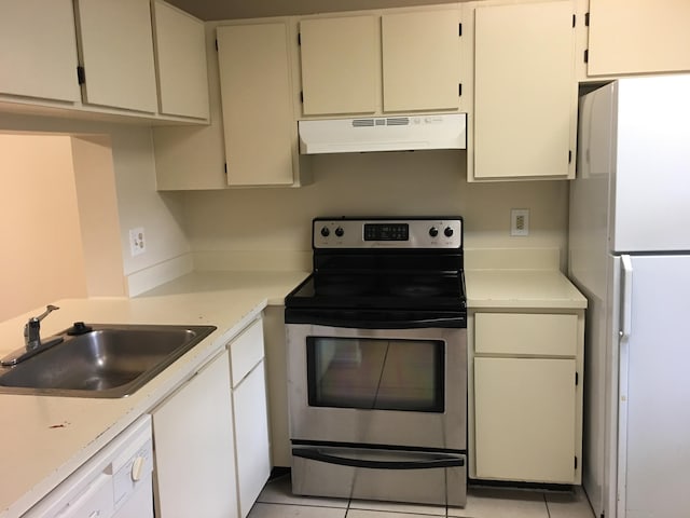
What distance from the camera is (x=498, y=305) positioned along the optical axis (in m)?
2.28

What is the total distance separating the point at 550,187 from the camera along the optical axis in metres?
2.74

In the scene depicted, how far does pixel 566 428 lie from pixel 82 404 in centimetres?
180

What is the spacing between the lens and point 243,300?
2363mm

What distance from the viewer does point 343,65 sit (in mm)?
2471

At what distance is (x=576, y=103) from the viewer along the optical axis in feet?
7.73

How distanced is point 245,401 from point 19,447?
1072 mm

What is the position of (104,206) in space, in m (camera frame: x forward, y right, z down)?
(2.42, -0.99, -0.21)

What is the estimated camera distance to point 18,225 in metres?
2.83

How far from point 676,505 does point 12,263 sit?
304cm

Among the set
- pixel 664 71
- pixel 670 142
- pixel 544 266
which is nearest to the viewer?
pixel 670 142

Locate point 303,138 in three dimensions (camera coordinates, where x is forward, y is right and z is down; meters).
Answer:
(2.48, -0.17, -0.50)

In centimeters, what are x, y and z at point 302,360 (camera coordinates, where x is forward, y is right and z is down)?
(237, -17, 41)

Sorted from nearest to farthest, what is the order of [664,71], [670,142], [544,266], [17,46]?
[17,46], [670,142], [664,71], [544,266]

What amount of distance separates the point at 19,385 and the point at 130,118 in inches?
40.8

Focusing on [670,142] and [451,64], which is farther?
[451,64]

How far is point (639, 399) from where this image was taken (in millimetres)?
2057

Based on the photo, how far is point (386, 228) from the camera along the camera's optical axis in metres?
2.75

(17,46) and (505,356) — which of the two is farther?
(505,356)

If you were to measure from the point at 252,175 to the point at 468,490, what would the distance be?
1650mm

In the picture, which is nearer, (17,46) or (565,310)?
(17,46)

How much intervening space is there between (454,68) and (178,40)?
1.12 meters

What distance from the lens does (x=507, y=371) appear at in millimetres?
2330
